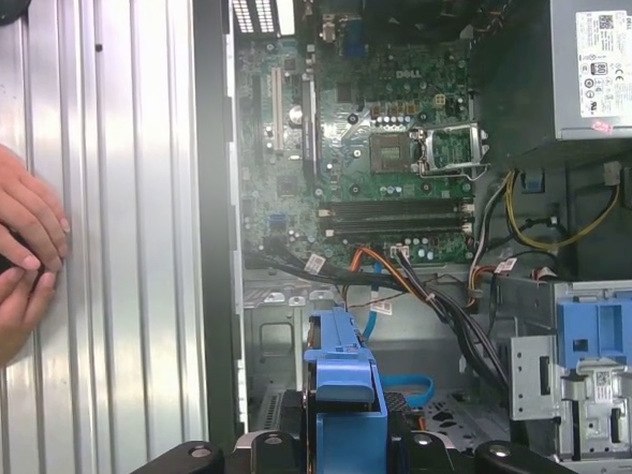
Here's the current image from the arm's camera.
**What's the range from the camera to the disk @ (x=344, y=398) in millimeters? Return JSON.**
{"answer_mm": 124}

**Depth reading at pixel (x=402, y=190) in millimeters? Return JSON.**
{"answer_mm": 456}

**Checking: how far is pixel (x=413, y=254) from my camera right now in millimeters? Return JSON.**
{"answer_mm": 452}

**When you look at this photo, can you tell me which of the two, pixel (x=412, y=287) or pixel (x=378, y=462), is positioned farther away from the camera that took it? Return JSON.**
{"answer": "pixel (x=412, y=287)"}

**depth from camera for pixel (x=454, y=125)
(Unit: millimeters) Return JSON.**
{"answer_mm": 452}

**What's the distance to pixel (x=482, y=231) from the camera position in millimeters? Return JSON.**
{"answer_mm": 452}

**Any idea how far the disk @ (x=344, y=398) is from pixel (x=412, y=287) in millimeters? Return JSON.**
{"answer_mm": 287}

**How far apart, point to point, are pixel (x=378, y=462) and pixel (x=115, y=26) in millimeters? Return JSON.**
{"answer_mm": 527}

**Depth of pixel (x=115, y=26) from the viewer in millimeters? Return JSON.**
{"answer_mm": 478}

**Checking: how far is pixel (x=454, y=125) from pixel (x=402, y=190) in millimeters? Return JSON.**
{"answer_mm": 87}

